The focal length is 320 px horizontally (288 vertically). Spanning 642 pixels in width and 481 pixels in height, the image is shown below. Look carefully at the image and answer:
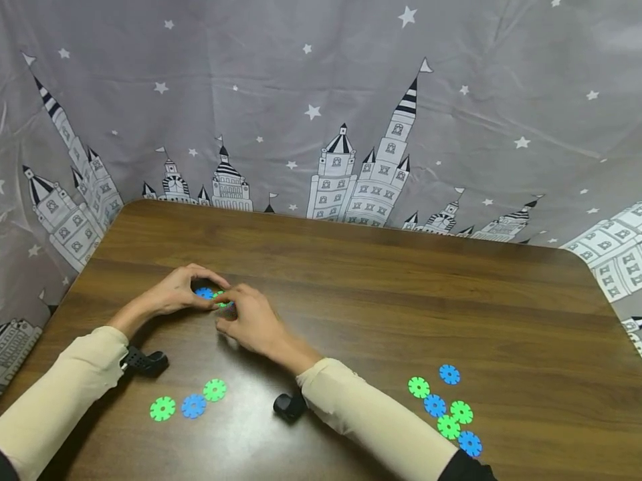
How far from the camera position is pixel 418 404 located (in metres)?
0.492

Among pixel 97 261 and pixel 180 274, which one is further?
pixel 97 261

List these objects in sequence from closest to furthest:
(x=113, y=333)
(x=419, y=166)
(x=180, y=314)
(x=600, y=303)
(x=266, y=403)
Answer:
(x=113, y=333), (x=266, y=403), (x=180, y=314), (x=419, y=166), (x=600, y=303)

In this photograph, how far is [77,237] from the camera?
50.7 centimetres

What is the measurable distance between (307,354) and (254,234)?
32.4 centimetres

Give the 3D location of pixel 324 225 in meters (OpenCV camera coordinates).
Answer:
(0.008, -0.038, 0.710)

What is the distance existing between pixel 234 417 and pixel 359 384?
0.195 metres

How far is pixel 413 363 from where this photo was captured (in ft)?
1.736

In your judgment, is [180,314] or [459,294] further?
[459,294]

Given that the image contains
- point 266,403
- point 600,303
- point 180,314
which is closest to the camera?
point 266,403

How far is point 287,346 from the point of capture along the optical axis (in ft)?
1.318

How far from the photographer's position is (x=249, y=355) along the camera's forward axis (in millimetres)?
491

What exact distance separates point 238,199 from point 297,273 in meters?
0.217

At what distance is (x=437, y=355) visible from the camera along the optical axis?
1.788 feet

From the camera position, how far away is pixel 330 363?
1.262ft

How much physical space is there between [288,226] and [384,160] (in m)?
0.241

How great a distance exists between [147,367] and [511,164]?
2.120 feet

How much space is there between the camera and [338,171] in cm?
61.5

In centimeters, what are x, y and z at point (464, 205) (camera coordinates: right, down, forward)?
(27.7, -7.6, 64.6)

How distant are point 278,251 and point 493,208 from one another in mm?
420

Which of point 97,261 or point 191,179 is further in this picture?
point 191,179

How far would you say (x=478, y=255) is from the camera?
27.96 inches

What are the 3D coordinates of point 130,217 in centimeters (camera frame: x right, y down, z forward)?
(-37.6, -5.0, 61.1)
